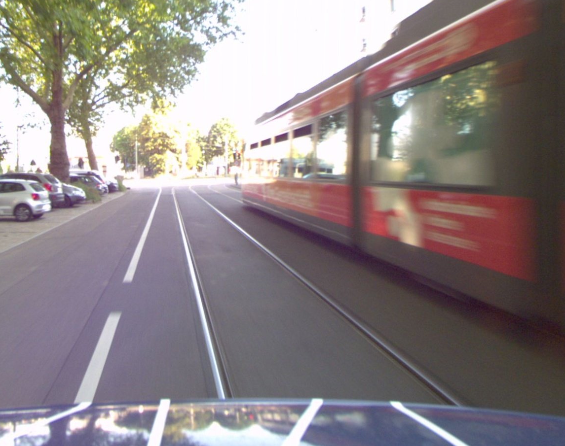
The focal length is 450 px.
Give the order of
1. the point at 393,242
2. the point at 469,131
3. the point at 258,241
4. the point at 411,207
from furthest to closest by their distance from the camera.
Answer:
the point at 258,241 → the point at 393,242 → the point at 411,207 → the point at 469,131

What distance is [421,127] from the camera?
17.9 ft

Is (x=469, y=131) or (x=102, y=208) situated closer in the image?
(x=469, y=131)

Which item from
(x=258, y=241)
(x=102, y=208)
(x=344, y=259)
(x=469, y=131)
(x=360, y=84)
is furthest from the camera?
(x=102, y=208)

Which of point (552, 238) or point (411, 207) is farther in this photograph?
point (411, 207)

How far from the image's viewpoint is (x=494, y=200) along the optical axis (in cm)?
443

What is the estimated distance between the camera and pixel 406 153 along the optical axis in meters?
5.79

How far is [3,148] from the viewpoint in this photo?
29.1 metres

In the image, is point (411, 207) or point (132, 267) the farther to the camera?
point (132, 267)

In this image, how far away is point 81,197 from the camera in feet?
63.9

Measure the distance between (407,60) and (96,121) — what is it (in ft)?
123

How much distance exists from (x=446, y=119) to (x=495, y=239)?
1.32 m

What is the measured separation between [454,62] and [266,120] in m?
9.51

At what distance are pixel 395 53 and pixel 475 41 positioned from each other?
1.94 metres

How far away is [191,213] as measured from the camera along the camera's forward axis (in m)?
16.0

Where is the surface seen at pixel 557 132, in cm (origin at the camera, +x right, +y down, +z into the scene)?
(188, -68, 383)

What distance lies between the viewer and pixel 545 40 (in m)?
3.81

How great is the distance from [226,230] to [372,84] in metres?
6.18

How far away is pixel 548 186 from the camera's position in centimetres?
390

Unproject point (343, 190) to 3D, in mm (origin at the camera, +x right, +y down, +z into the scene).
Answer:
(859, -545, 7673)

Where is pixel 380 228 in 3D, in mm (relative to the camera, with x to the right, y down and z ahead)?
(1173, 46, 6538)

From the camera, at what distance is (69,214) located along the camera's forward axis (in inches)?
676

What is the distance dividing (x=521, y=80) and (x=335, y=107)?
401cm
